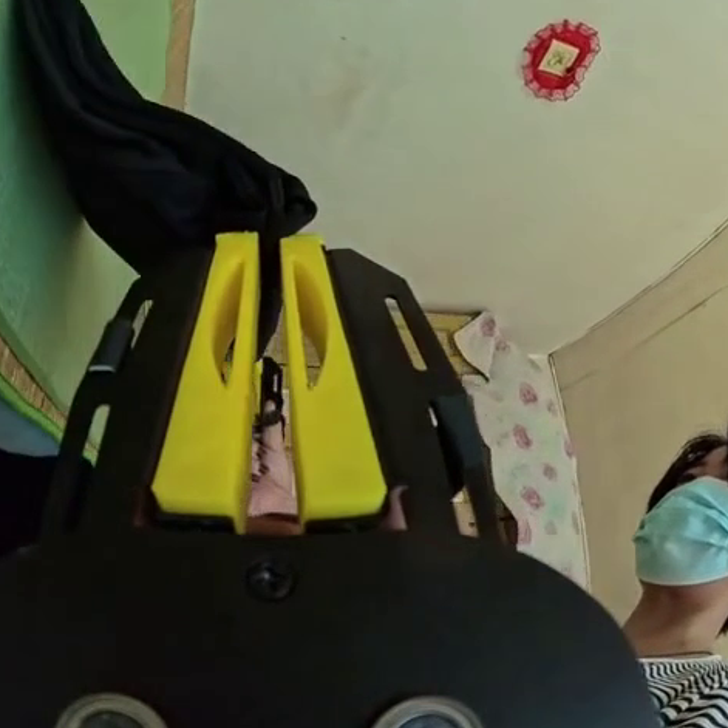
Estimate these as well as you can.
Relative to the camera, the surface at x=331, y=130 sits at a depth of 1.32 metres.
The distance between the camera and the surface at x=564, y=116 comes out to 1.36 metres.
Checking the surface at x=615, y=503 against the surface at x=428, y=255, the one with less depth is the surface at x=428, y=255.
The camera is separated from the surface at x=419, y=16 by 0.96 metres.
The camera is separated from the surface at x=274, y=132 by 1.30 metres.
